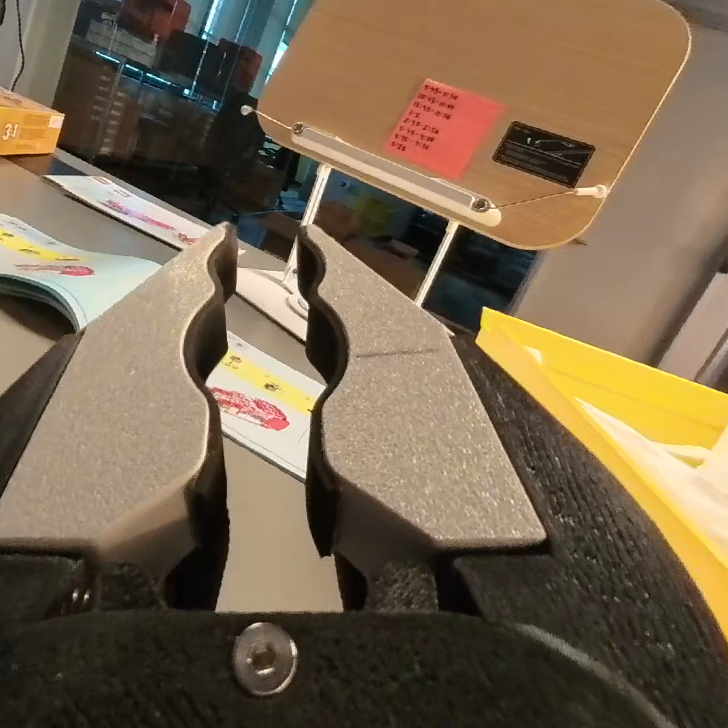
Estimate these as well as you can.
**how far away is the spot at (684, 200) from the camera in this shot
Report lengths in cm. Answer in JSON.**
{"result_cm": 378.3}

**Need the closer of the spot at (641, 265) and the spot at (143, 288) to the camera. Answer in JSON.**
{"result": "spot at (143, 288)"}

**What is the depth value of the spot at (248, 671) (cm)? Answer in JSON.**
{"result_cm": 5.6}

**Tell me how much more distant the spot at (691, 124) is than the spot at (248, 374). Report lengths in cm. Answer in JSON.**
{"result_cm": 326.3}

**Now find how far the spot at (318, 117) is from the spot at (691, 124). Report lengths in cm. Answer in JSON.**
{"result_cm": 394.7}

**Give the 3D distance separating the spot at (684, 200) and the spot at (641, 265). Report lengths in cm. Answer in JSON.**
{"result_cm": 47.2}

